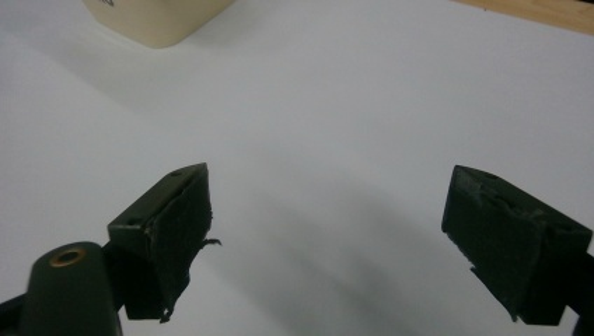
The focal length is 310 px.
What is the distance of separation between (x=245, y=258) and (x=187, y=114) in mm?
144

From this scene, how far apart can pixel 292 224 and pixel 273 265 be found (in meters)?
0.03

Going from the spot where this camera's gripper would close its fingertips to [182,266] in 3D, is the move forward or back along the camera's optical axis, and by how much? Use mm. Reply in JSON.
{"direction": "back", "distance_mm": 35}

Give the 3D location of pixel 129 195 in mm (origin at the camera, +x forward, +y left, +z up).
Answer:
(229, 126, -21)

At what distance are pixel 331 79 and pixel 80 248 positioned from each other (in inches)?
9.79

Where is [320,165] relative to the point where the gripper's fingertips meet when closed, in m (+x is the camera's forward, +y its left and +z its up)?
(0.118, -0.009, 0.008)

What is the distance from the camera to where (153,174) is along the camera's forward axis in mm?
238

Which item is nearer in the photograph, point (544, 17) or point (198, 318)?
point (198, 318)

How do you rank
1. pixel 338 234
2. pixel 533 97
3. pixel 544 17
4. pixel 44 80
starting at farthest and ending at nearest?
1. pixel 544 17
2. pixel 44 80
3. pixel 533 97
4. pixel 338 234

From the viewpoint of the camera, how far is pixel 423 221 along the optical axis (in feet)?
0.66

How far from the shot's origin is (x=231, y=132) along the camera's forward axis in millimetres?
255

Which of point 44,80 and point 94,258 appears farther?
point 44,80

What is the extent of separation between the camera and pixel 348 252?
0.20 m

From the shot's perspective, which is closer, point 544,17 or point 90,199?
point 90,199

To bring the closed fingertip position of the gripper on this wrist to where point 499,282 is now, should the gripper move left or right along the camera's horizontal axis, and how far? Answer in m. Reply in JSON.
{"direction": "right", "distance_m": 0.041}

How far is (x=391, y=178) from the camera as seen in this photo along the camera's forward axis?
22.0 centimetres

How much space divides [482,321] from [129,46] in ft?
1.29

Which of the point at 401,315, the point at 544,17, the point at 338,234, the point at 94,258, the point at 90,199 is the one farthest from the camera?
the point at 544,17

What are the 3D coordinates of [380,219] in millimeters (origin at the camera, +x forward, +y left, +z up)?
(205, -56, -35)

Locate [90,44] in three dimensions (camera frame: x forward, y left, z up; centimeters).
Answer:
(33.8, 23.1, 13.9)

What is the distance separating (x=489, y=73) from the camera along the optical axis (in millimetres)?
269

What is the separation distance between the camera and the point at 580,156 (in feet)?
0.72

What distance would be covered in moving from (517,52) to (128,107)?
364 millimetres

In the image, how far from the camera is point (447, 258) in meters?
0.19

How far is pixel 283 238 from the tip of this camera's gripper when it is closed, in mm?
101

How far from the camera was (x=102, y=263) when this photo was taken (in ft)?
0.20

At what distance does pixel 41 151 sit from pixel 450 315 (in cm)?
33.3
